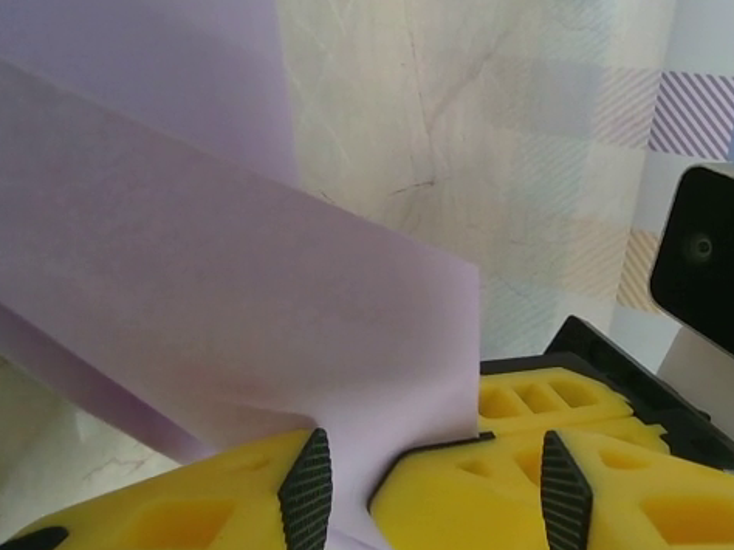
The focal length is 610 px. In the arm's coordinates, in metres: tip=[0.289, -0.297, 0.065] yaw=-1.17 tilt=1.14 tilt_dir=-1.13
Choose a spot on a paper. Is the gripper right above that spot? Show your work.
Paper: pixel (254, 310)
Spot straight below the gripper: (342, 430)
Offset right in the picture ≈ -0.008 m
Offset up in the picture ≈ 0.025 m
Picture right, in the arm's axes = (cos(yaw), sin(yaw)) = (cos(-1.17), sin(-1.17)) = (0.390, -0.921)
Picture up, in the arm's axes = (-sin(yaw), cos(yaw)) = (0.921, 0.390)
Move = offset right · picture right + offset up · picture up = -0.008 · (0.390, -0.921) + 0.025 · (0.921, 0.390) = (0.020, 0.017) m
Goal = tip + move = (0.289, -0.297) + (0.020, 0.017) = (0.309, -0.280) m
Distance to move = √(0.020² + 0.017²) = 0.026 m
Lined up (within 0.02 m)? 0.026 ≥ 0.02, so no
